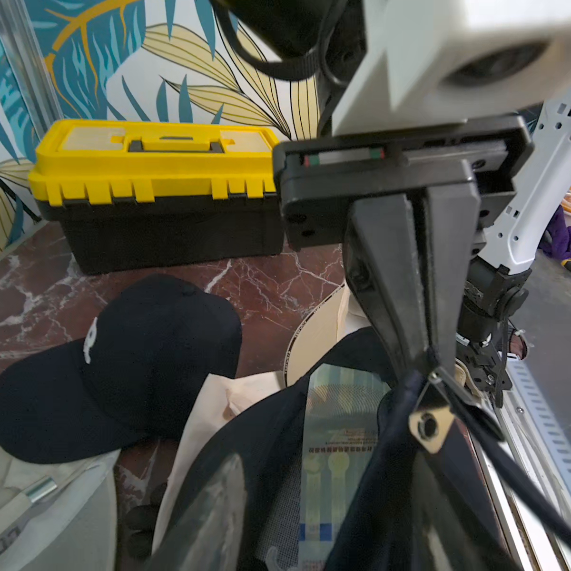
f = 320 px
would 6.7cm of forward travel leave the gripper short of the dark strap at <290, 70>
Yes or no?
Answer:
yes
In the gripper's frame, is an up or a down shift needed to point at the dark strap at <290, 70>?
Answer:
Go up.
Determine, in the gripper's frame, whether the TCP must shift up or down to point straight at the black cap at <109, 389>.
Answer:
Move down.
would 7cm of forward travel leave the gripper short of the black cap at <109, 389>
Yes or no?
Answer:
yes
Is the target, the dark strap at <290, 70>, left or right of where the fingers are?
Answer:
Left, I think.
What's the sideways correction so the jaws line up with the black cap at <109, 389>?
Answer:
About 0.22m left.
